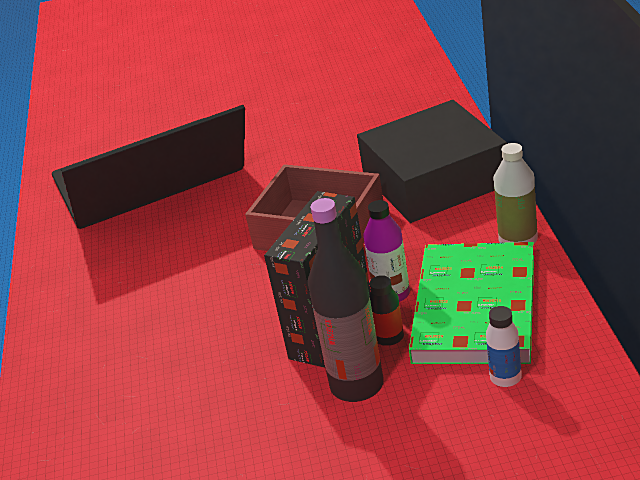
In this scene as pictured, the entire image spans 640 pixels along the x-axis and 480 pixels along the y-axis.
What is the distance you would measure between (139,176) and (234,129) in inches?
7.15

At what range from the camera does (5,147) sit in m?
4.16

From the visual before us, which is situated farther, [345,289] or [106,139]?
[106,139]

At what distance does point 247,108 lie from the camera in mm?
2252

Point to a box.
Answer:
[432,159]

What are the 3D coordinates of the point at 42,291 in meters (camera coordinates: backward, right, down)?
(-1.854, -0.458, 0.085)

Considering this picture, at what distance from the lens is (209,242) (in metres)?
1.89

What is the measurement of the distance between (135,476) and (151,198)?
657mm

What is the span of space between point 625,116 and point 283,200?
704mm

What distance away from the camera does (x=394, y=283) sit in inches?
65.45

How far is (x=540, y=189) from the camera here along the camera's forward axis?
2920 mm

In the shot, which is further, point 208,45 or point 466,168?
point 208,45

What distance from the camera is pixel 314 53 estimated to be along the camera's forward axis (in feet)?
7.88

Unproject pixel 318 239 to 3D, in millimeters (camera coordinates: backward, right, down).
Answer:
(-1403, -2, -1)

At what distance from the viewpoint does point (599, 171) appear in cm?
238.4

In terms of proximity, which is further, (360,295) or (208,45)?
(208,45)

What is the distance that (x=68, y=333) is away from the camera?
1751mm

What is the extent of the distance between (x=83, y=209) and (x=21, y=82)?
9.317 feet
